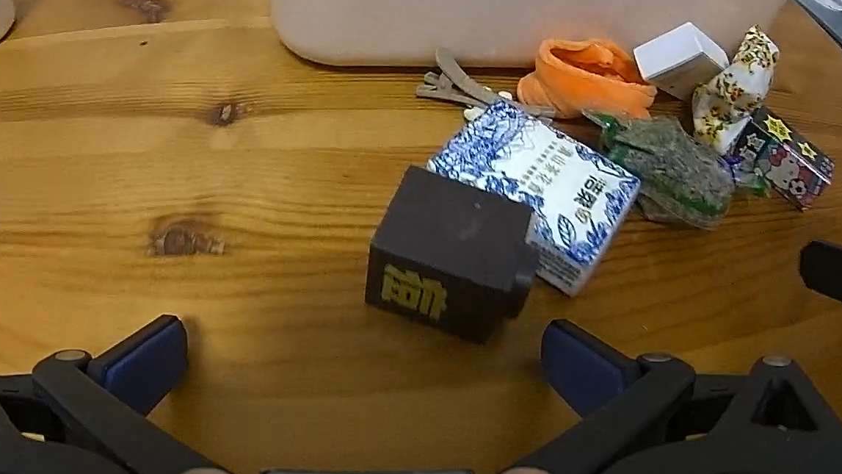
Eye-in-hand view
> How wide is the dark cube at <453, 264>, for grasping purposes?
0.044 m
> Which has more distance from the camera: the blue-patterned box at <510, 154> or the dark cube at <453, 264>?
The blue-patterned box
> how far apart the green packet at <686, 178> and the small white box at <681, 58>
0.057 m
